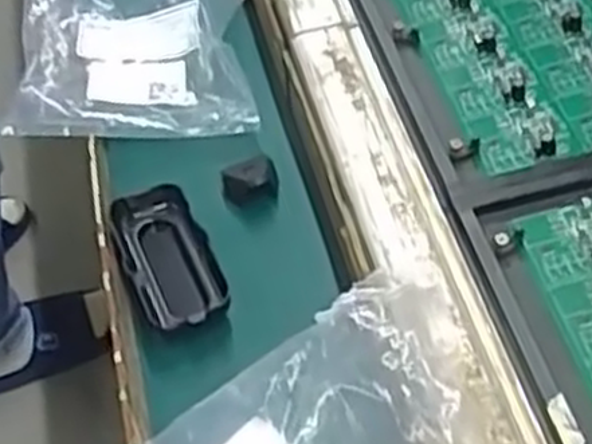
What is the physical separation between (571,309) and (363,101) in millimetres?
190

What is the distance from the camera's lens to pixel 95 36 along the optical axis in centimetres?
73.6

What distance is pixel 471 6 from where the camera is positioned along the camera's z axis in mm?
682

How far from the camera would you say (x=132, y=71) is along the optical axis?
28.27 inches

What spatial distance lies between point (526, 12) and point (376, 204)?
20.6 centimetres

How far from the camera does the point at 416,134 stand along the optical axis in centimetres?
60.9

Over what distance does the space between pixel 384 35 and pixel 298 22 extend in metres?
0.061

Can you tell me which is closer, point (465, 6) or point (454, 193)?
point (454, 193)

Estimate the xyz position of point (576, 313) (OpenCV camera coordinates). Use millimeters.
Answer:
(152, 49, 523)

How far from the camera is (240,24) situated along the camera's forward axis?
777 millimetres

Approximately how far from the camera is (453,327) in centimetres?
49.8

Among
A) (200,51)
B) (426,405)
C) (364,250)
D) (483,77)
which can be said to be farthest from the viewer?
(200,51)

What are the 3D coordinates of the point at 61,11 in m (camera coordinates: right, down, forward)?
(-0.186, -0.167, 0.760)

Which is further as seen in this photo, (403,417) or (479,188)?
(479,188)

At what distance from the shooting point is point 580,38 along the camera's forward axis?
0.648 meters

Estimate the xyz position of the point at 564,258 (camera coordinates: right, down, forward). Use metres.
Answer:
(0.151, 0.020, 0.544)

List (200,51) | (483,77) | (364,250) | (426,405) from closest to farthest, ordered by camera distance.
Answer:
(426,405) → (364,250) → (483,77) → (200,51)

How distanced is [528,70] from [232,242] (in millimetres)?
229

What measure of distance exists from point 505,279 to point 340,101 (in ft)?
0.530

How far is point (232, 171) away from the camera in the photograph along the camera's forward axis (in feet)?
2.163

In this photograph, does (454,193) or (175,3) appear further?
(175,3)

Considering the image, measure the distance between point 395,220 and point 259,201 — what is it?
124mm

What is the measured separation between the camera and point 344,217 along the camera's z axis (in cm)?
58.0
